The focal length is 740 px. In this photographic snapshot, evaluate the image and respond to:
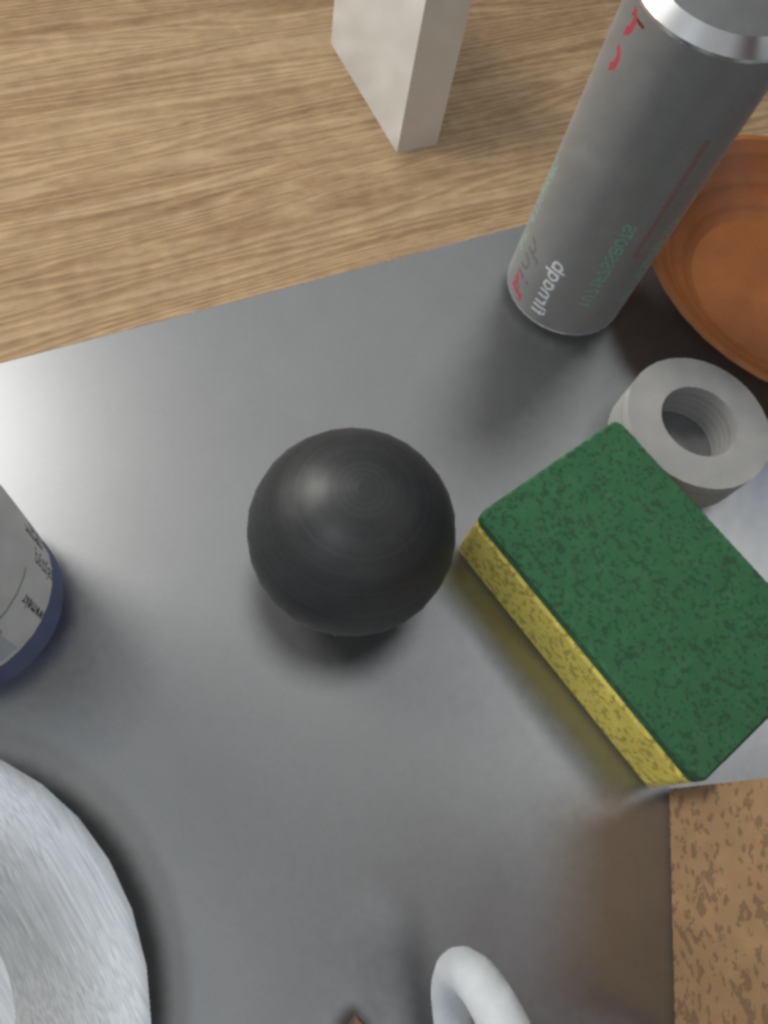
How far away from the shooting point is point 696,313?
326 mm

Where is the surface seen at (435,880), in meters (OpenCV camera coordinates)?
(0.016, 0.115, 0.230)

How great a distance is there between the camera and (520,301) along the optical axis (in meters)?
0.32

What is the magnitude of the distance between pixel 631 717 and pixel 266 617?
125 mm

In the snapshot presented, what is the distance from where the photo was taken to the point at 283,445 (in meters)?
0.28

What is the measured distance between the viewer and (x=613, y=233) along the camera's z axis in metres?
0.27

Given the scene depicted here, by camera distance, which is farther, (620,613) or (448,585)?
(448,585)

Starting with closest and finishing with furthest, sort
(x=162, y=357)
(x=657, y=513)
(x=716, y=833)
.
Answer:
(x=716, y=833) → (x=657, y=513) → (x=162, y=357)

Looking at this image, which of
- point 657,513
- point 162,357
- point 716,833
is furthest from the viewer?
point 162,357

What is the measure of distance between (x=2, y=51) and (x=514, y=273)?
5.864ft

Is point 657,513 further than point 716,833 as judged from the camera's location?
Yes

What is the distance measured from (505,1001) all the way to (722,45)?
9.63 inches

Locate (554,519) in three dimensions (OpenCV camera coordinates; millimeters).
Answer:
(58, 3, 249)

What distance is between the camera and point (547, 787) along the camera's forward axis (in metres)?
0.25

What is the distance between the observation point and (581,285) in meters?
0.29

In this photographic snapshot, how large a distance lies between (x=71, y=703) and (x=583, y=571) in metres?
0.17

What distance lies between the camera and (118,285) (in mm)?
1394

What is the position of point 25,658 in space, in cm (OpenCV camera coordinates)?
(-11.4, 4.6, 23.3)

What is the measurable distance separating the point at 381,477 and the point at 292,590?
0.137ft

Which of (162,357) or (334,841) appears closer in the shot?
(334,841)

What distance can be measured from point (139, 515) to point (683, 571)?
19.0cm

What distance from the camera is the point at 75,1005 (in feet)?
0.64

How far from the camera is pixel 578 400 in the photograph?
0.31 metres
